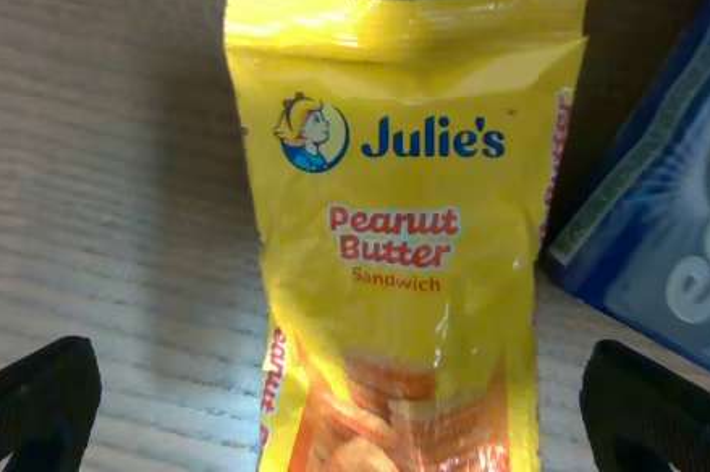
Question: side-to-side offset of the blue packet at pixel (696, 244) from fingertips
Give it in meters. Tell me briefly.
Answer: I'd say 0.062 m to the right.

Question: The blue packet at pixel (696, 244) — depth (meters)? Tell me briefly.
Answer: Roughly 0.088 m.

